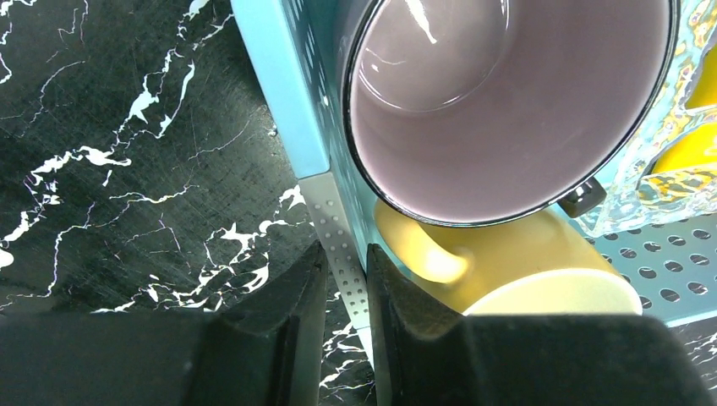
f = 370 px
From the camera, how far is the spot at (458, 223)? The camera is 0.119 m from the spot at (458, 223).
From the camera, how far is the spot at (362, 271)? The camera is 0.134 m from the spot at (362, 271).
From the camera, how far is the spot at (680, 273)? The camera is 0.217 m from the spot at (680, 273).
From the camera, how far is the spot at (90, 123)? The camera is 0.173 m from the spot at (90, 123).
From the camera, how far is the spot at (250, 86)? The camera is 0.174 m from the spot at (250, 86).
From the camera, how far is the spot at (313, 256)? The camera is 0.124 m from the spot at (313, 256).
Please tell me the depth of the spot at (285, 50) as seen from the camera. I'd say 0.088 m.
